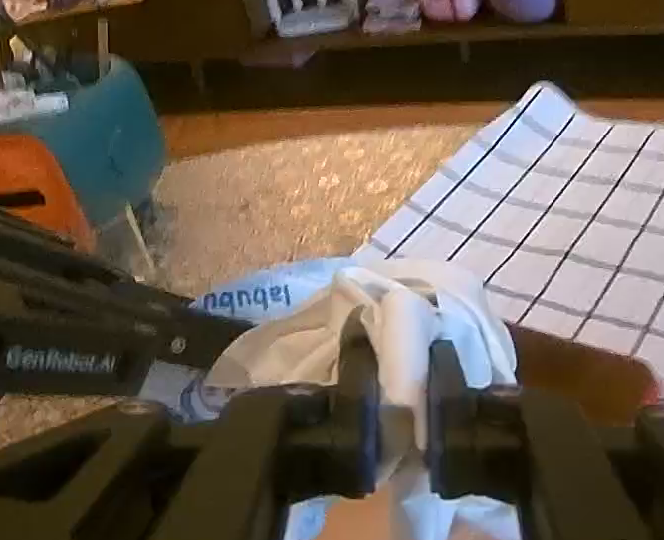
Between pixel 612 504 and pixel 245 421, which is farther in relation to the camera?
pixel 245 421

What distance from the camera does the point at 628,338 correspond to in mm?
420

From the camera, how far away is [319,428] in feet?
0.320

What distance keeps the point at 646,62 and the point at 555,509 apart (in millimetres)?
1852

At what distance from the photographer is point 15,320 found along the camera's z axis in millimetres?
172

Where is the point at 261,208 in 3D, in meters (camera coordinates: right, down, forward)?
(-0.062, -0.053, 0.647)

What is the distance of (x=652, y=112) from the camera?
1.521m

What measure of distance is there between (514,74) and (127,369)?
1761 mm

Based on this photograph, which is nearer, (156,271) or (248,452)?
(248,452)

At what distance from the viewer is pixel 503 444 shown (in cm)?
9.2

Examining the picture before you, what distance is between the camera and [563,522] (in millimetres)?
65

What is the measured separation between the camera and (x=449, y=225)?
55.4cm

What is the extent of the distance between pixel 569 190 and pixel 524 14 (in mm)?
1240

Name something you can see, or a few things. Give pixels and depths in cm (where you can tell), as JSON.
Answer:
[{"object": "tray", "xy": [579, 365], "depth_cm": 34.5}, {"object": "bunched white cloth", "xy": [408, 309]}, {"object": "teal bin", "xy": [93, 120], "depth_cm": 59.3}, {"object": "packet", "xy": [260, 295]}, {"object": "orange box", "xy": [22, 190], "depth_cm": 58.6}]

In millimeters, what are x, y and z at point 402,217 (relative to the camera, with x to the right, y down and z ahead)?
(54, -40, 564)

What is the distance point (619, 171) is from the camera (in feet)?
1.809

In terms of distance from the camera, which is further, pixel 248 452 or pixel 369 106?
pixel 369 106

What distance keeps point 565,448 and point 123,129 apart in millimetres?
600
